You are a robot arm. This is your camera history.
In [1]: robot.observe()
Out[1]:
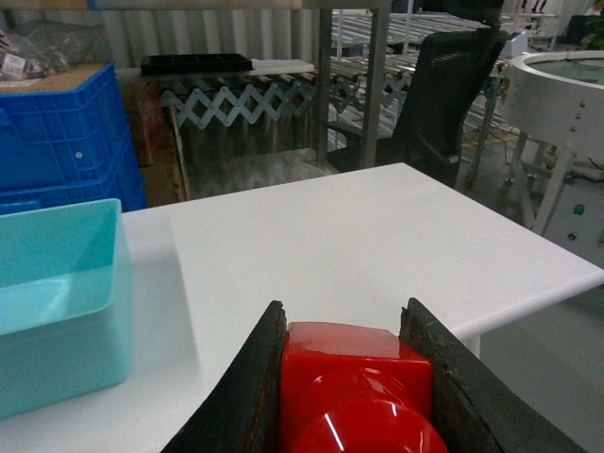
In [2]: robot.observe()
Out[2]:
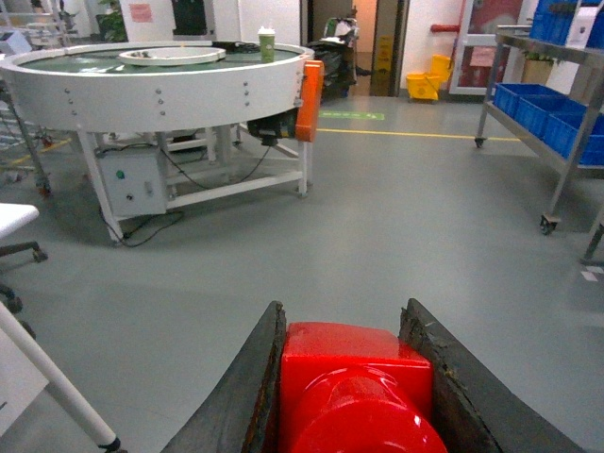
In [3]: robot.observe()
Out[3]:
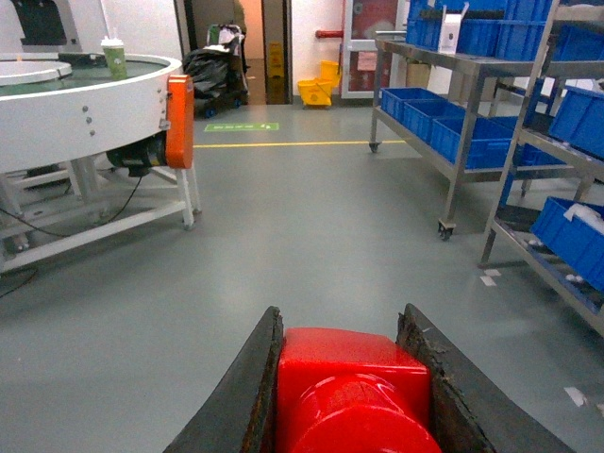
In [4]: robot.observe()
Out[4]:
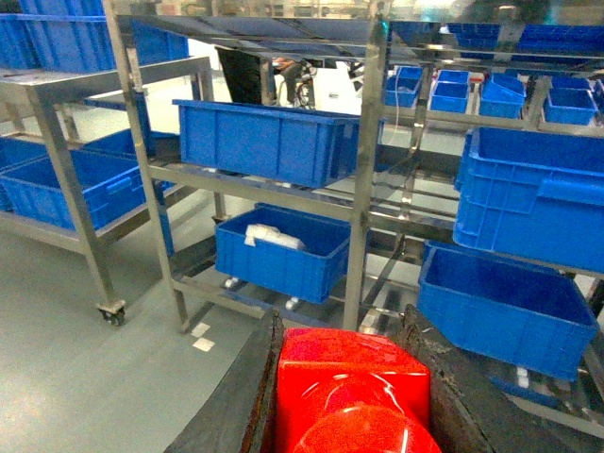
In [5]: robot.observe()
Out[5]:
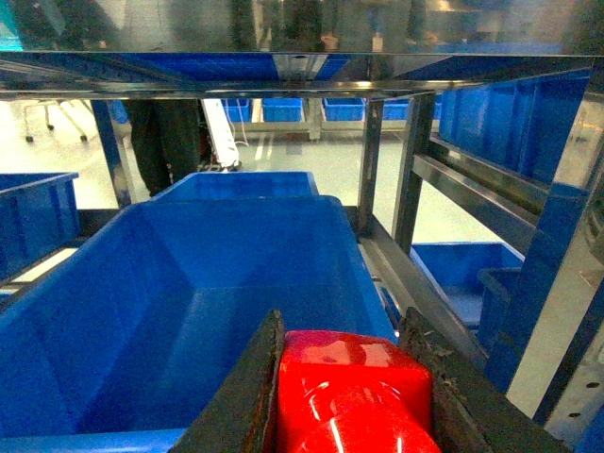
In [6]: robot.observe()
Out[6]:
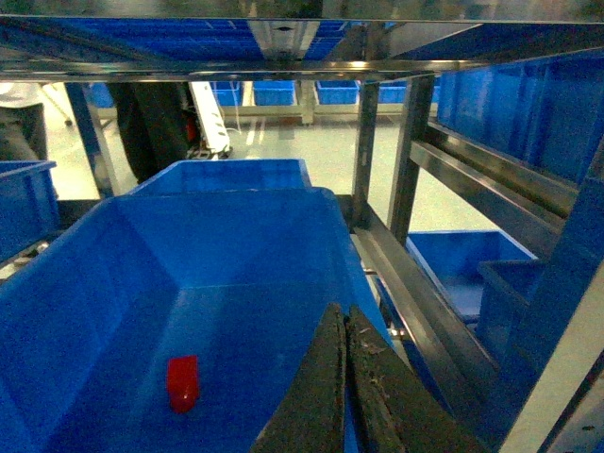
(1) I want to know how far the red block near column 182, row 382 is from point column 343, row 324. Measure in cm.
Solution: 36.2
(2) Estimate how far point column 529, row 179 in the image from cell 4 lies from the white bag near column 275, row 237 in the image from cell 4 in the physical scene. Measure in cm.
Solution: 76.9
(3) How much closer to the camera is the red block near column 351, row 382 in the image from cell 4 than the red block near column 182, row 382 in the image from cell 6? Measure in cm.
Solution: 32.2
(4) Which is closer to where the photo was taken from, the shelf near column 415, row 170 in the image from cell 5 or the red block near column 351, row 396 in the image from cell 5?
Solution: red block
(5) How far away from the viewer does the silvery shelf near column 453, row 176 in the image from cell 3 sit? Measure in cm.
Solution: 191.5
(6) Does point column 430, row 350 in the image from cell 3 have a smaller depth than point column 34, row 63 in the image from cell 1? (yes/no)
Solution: Yes.
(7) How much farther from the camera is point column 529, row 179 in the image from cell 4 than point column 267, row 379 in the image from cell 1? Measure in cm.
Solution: 52.1
